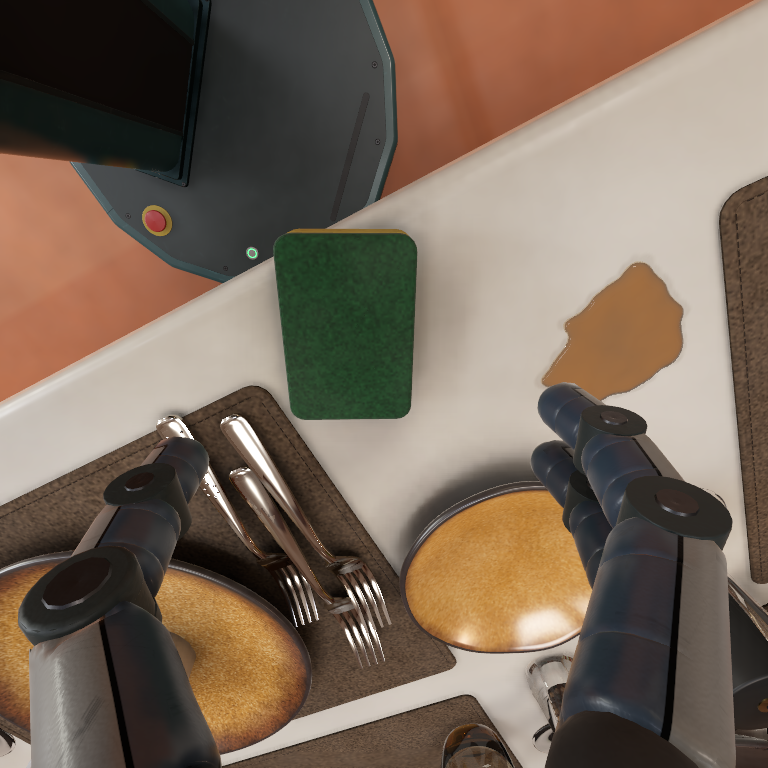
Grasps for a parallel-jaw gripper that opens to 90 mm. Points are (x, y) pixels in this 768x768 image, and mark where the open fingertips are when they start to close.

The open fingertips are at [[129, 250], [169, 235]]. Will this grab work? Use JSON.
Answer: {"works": false, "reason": "misses"}

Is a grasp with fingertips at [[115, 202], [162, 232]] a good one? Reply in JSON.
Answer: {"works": false, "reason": "slips"}

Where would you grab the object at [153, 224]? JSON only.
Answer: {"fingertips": [[150, 202], [162, 238]]}

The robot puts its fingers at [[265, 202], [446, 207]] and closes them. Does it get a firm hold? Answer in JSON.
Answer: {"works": false, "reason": "slips"}

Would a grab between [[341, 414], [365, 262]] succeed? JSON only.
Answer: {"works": false, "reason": "finger_hits_object"}

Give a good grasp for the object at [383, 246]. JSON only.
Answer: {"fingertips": [[271, 322], [430, 320]]}

